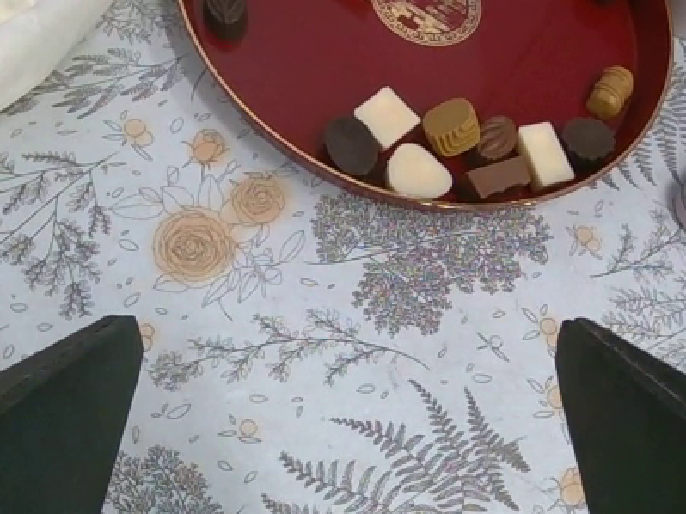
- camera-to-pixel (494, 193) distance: 15 inches
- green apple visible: NO
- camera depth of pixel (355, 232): 15 inches
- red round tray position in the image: (306, 57)
